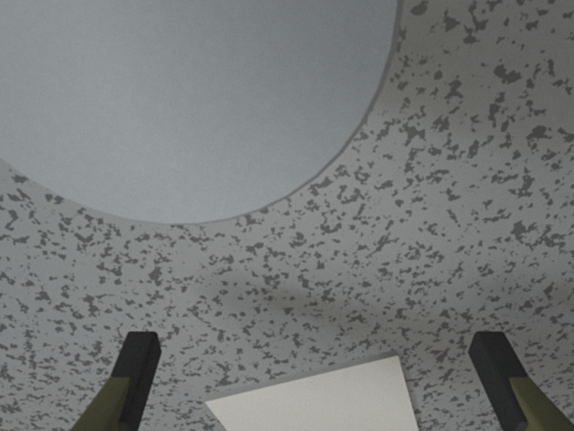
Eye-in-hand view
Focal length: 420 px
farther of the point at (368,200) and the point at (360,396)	the point at (360,396)
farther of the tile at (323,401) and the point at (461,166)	the tile at (323,401)
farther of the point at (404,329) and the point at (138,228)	the point at (404,329)
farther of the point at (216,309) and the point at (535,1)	the point at (216,309)
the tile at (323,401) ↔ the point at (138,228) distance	13.3 cm
